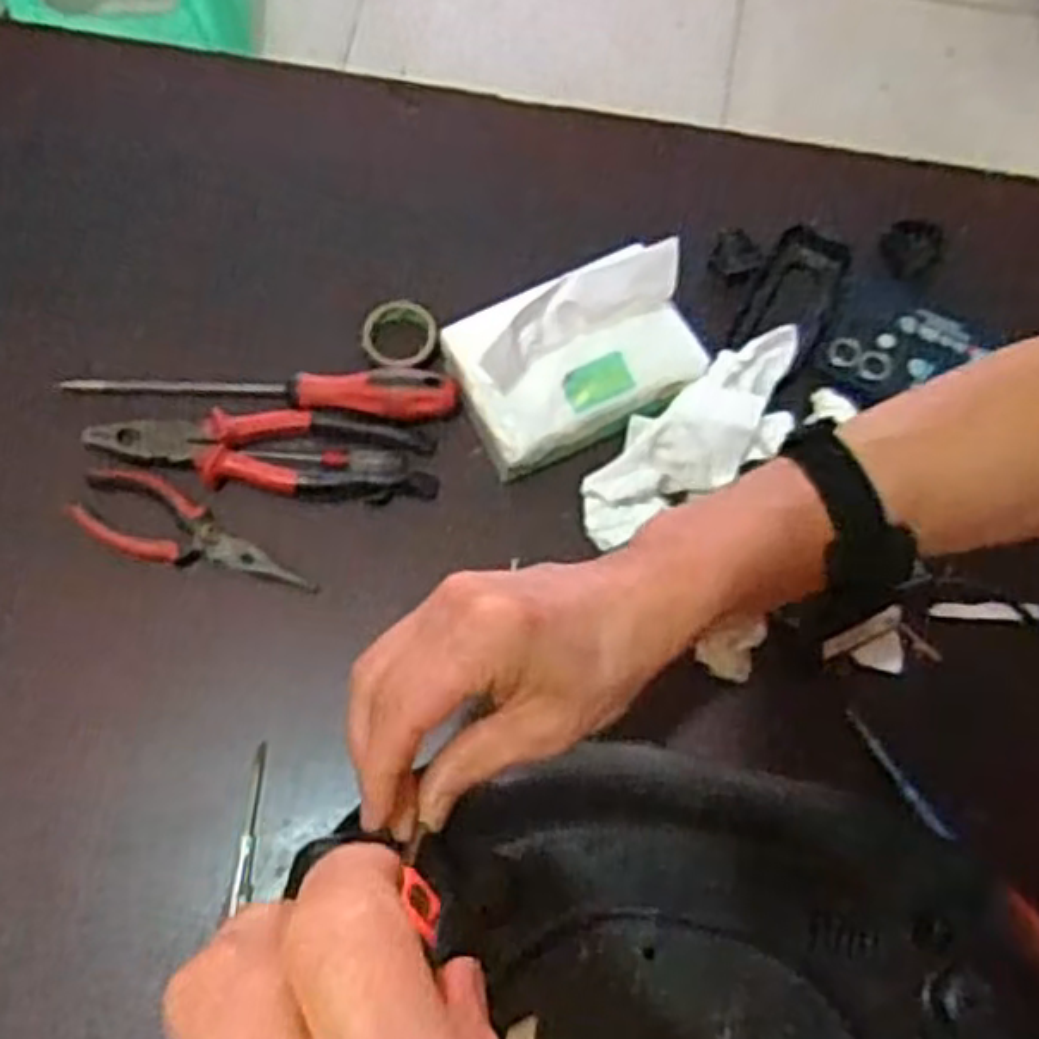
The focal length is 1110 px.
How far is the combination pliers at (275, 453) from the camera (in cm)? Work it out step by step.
Edge pixels: (84, 446), (429, 473)
True size across the line of sight ≈ 21.4 cm
Size in the image = √((429 - 84)² + (473 - 446)²) = 346 px
Distance from the camera = focal length × true size / size in the image = 1110 × 21.4 / 346 = 68.7 cm
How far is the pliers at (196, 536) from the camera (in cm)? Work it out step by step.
Edge pixels: (87, 482), (316, 587)
True size across the line of sight ≈ 15.3 cm
Size in the image = √((316 - 87)² + (587 - 482)²) = 252 px
Distance from the camera = focal length × true size / size in the image = 1110 × 15.3 / 252 = 67.4 cm
